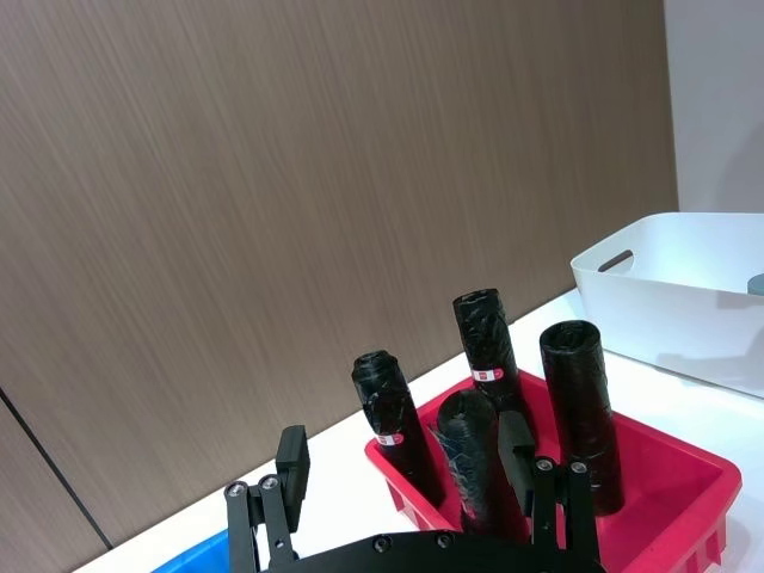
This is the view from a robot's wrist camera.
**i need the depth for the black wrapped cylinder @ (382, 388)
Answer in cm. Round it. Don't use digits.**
Thirty-nine centimetres.

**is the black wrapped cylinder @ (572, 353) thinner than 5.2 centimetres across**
Yep.

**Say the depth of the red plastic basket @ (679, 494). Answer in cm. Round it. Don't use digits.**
Thirty-five centimetres.

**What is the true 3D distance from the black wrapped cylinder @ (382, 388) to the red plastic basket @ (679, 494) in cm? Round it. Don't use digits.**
Twenty-four centimetres.

